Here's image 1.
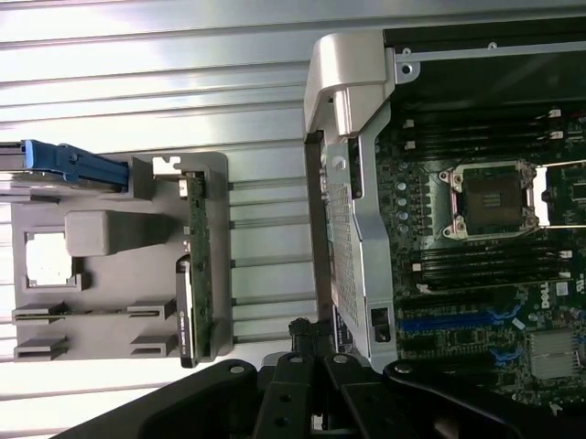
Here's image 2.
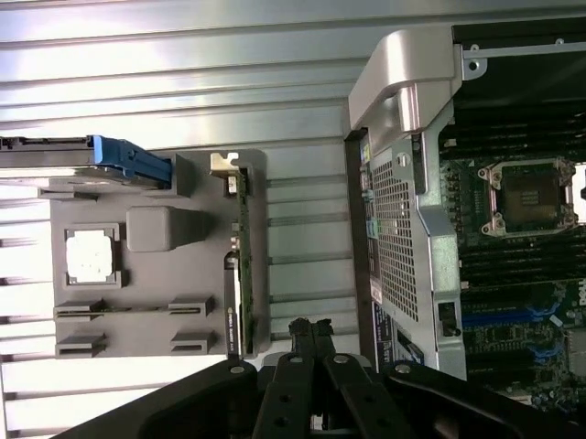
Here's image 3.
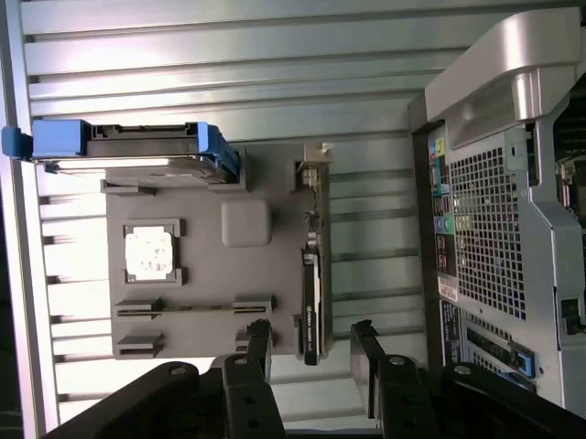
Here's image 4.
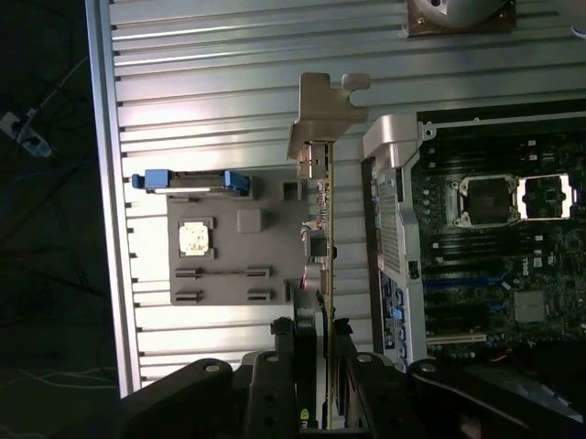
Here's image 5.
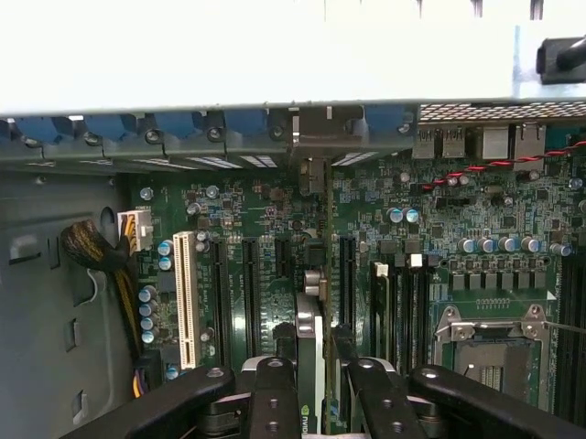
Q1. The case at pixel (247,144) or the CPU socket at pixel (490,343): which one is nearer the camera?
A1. The case.

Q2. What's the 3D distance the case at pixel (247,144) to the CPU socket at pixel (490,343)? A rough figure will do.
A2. 212 mm.

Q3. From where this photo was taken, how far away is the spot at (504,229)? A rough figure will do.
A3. 228 mm.

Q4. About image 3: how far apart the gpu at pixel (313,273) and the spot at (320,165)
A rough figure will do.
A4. 82 mm.

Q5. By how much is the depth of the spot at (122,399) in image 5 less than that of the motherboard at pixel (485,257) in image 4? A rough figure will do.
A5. 303 mm.

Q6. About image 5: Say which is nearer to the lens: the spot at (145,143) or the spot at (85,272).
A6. The spot at (145,143).

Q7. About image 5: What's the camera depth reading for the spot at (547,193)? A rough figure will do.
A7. 226 mm.

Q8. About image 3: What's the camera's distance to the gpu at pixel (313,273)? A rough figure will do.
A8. 277 mm.

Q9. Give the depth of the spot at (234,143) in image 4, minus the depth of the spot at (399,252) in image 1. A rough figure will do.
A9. 204 mm.

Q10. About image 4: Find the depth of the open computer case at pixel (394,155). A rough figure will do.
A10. 388 mm.

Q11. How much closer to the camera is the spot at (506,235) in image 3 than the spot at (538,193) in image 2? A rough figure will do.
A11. 118 mm.

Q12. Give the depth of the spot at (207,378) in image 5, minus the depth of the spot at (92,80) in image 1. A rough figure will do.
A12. -270 mm.

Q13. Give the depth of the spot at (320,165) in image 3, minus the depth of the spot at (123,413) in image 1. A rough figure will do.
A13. 181 mm.

